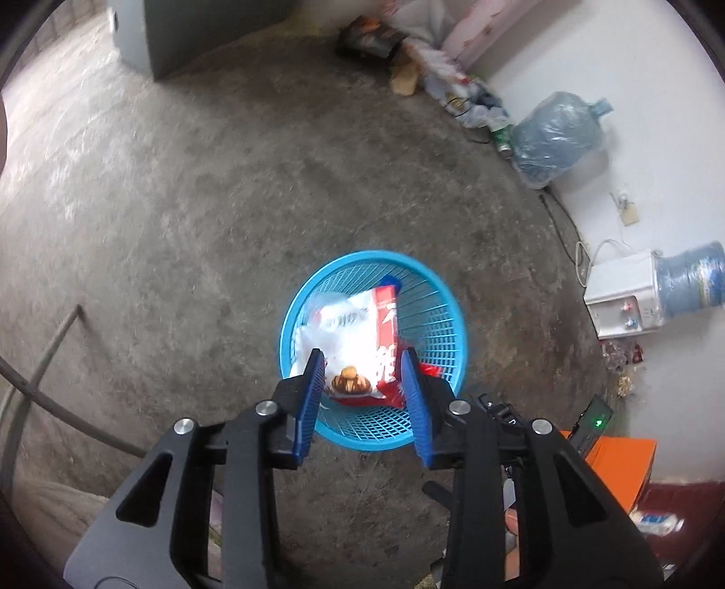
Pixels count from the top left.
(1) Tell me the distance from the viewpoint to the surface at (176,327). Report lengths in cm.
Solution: approximately 42.1 cm
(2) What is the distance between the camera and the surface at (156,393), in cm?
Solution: approximately 38.1 cm
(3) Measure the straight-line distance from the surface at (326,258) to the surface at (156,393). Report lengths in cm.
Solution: approximately 43.2 cm
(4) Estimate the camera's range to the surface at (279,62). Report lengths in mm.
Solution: approximately 605 mm
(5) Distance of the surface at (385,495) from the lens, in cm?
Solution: approximately 49.0 cm
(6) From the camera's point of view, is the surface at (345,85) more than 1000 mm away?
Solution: no
